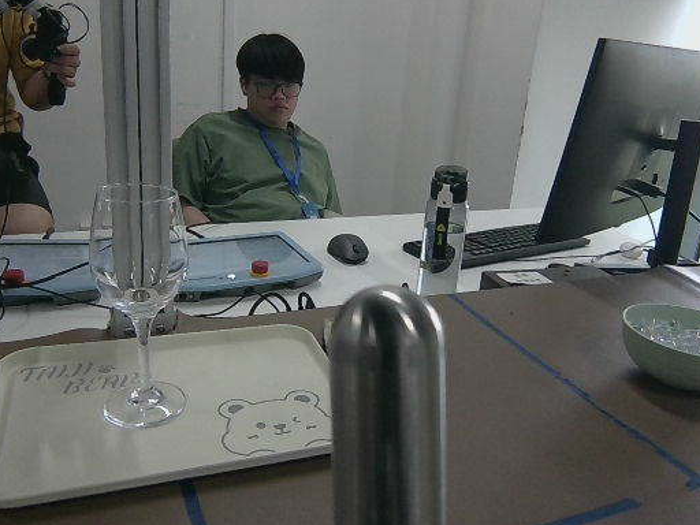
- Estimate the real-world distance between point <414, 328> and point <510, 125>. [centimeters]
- 238.6 centimeters or so.
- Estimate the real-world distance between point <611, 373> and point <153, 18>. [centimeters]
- 58.8 centimeters or so.
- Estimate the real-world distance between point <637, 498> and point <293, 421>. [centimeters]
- 28.4 centimeters or so.
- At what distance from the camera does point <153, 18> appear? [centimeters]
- Its depth is about 58.2 centimeters.
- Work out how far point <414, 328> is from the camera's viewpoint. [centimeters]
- It's 11.4 centimeters away.
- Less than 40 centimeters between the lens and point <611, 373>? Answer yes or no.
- No
